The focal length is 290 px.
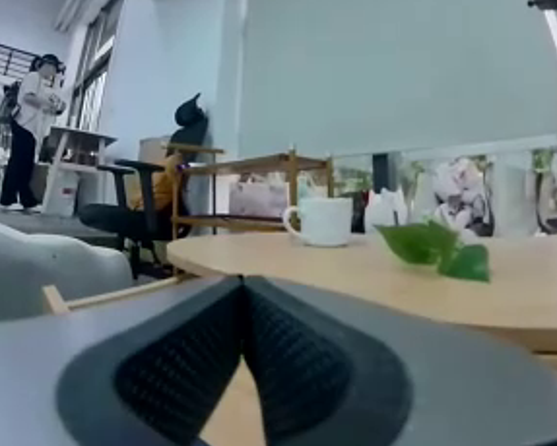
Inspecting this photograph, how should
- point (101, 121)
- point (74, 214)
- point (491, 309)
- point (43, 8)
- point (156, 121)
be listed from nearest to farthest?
point (491, 309) → point (156, 121) → point (74, 214) → point (101, 121) → point (43, 8)

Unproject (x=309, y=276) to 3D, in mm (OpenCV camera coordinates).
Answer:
(35, 61, 349)

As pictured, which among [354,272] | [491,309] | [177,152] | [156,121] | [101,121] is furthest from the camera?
[101,121]

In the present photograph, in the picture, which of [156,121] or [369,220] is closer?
[369,220]

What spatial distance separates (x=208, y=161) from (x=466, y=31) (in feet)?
4.975

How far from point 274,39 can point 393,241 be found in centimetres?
175.0

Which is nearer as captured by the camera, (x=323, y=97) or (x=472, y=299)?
(x=472, y=299)

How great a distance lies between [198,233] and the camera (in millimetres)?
1860

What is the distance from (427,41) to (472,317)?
137.6 cm

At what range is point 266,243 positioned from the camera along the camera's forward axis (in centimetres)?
62.0

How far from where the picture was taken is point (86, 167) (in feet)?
7.343

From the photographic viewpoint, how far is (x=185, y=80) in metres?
1.945

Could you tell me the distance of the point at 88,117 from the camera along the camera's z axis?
178.66 inches

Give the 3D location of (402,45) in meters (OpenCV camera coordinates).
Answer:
(0.625, -0.809, 1.183)

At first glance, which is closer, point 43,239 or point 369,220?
point 43,239

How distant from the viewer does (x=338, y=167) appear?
1.533m

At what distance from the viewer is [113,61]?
305.1cm

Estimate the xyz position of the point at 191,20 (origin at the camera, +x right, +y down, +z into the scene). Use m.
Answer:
(-0.711, -1.627, 1.928)

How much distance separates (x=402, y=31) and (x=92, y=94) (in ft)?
18.297

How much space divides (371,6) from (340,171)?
0.917 meters

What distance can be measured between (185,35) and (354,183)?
1802mm

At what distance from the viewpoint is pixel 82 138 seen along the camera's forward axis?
7.165ft

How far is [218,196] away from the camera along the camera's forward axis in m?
1.778
